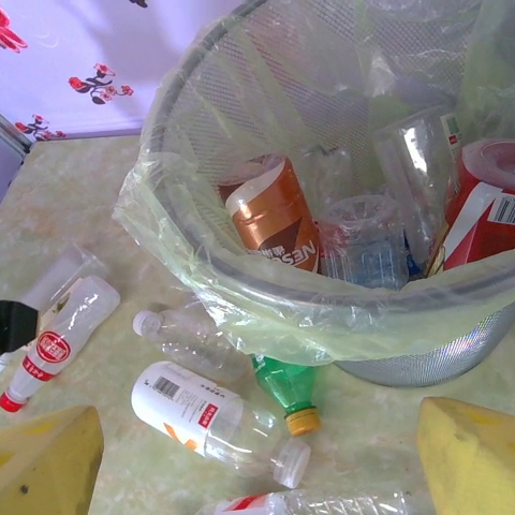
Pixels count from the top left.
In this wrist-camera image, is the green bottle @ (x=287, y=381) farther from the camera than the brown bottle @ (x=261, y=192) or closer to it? farther
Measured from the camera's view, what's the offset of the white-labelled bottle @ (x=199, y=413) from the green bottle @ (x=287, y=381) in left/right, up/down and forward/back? left by 84 mm, down by 30 mm and back by 2 mm
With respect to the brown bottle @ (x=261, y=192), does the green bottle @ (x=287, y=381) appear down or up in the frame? down
